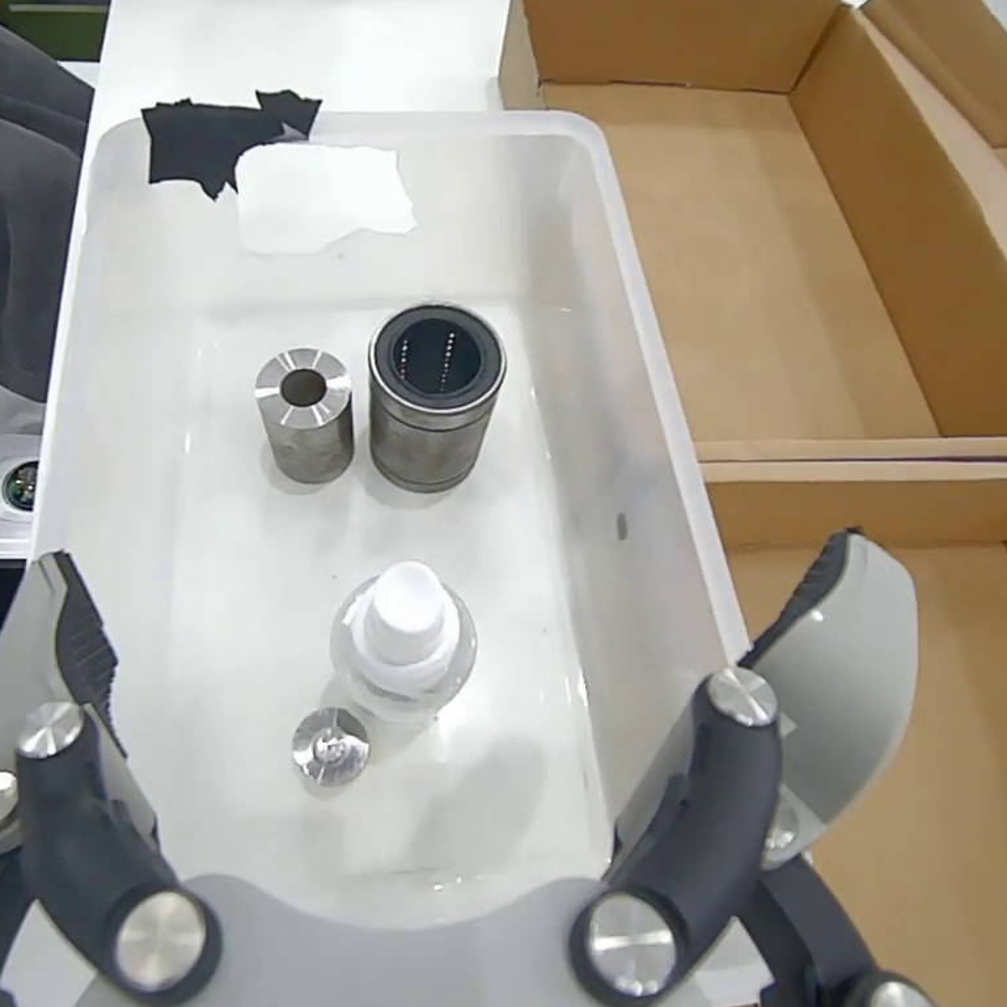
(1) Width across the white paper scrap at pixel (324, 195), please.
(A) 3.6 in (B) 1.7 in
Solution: (B)
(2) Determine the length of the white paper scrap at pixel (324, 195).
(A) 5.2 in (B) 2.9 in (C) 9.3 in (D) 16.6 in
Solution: (B)
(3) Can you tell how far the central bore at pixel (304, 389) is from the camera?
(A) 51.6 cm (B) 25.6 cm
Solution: (B)
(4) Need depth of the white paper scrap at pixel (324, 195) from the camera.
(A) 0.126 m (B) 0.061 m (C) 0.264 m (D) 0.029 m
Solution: (C)
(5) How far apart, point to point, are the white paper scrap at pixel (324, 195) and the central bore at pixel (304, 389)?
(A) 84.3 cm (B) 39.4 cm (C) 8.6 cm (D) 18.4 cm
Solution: (C)
